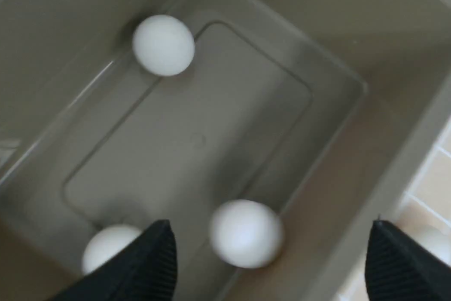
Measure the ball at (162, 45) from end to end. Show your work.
True size ~ 4.0 cm
Endpoints: (143, 66), (184, 24)
Size in pixels = sqrt((184 - 143)**2 + (66 - 24)**2) = 59 px
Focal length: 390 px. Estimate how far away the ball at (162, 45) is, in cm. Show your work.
Distance = focal length * true size / size in pixels = 390 * 4.0 / 59 = 26.4 cm
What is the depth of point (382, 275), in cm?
10.6
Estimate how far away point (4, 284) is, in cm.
20.2
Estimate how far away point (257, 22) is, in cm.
30.6
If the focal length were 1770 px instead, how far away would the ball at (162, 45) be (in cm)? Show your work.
Distance = focal length * true size / size in pixels = 1770 * 4.0 / 59 = 120.0 cm
